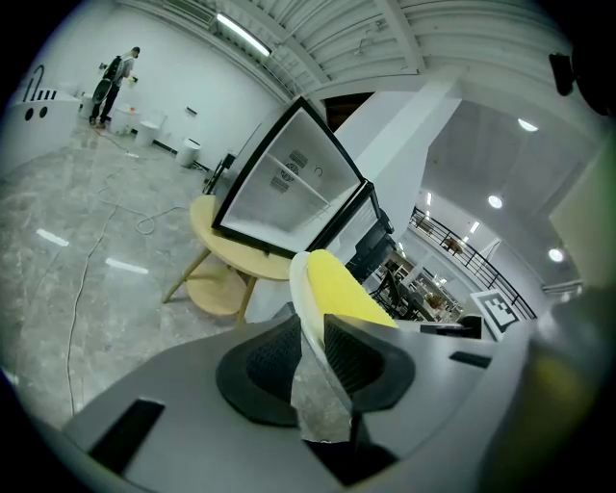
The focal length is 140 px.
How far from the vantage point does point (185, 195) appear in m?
1.725

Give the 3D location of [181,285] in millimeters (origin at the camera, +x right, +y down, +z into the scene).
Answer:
(-906, 283, 819)

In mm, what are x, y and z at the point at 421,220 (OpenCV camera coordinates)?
(4689, -1080, 5185)

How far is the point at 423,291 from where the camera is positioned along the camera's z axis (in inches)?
189.12

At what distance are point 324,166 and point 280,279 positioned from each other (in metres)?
0.569

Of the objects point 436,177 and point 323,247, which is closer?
point 323,247

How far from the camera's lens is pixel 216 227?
413mm

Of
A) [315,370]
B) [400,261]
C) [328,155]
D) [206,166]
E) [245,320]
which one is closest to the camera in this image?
[328,155]

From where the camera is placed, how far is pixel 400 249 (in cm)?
565.3

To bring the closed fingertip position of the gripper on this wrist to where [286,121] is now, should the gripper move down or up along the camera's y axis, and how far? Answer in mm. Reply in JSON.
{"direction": "up", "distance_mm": 389}

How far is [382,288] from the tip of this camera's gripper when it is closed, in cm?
195.2

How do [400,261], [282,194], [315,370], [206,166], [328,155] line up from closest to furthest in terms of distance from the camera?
[328,155] → [282,194] → [315,370] → [206,166] → [400,261]

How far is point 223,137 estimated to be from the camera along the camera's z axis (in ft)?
8.525

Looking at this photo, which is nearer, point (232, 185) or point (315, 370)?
point (232, 185)

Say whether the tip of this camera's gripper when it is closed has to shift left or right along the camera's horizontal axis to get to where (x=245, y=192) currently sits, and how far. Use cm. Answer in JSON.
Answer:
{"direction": "left", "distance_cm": 28.4}

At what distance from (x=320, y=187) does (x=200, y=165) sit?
12.276 ft

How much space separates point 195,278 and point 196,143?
362.7 cm

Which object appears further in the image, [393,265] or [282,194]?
[393,265]

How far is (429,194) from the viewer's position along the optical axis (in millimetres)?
4535

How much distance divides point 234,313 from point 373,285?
385.0 centimetres

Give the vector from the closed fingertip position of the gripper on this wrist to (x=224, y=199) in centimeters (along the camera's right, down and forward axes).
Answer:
(-25.4, -18.7, 26.9)

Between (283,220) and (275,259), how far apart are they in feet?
0.856

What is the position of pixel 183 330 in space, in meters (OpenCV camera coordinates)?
(-0.738, 0.500, 0.623)

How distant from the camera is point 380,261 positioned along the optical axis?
2098mm

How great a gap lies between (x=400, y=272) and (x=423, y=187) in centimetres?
355.2

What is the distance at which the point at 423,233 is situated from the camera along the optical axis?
17.074 ft

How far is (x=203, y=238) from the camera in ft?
1.261
